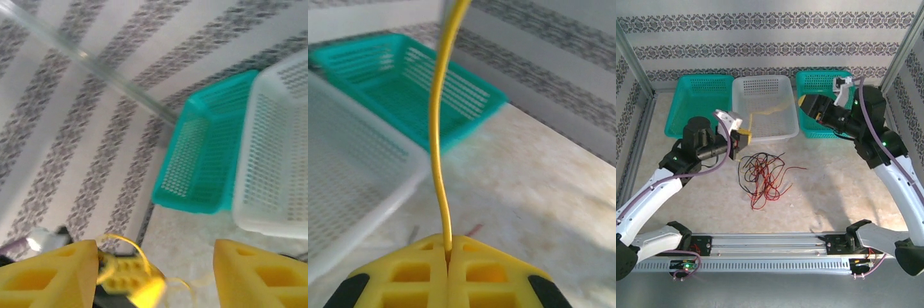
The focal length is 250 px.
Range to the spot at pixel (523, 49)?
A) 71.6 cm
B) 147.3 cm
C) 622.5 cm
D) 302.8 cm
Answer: A) 71.6 cm
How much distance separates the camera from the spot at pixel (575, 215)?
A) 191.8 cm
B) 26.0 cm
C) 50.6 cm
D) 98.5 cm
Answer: C) 50.6 cm
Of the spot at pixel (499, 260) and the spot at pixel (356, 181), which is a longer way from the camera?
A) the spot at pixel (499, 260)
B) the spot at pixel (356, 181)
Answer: B) the spot at pixel (356, 181)
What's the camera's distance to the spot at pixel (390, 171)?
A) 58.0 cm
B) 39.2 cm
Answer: B) 39.2 cm
